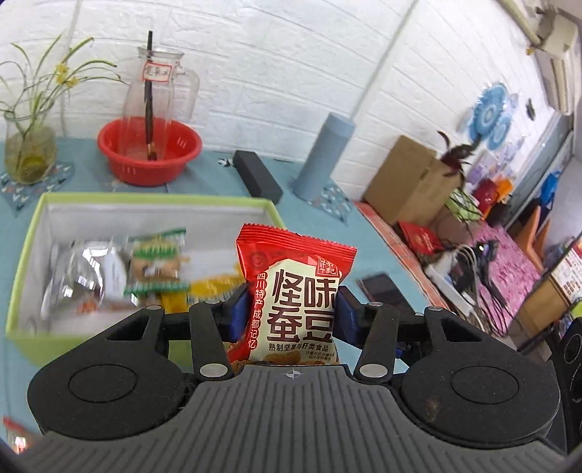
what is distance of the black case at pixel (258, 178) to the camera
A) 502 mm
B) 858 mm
A
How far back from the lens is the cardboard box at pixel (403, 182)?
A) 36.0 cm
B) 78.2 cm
B
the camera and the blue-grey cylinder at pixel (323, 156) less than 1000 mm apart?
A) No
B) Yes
B
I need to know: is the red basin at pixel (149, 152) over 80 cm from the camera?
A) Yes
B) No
B
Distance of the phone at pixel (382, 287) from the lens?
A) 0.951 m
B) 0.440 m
B
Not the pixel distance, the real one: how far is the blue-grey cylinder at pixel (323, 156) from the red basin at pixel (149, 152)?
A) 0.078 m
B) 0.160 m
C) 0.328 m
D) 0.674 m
C
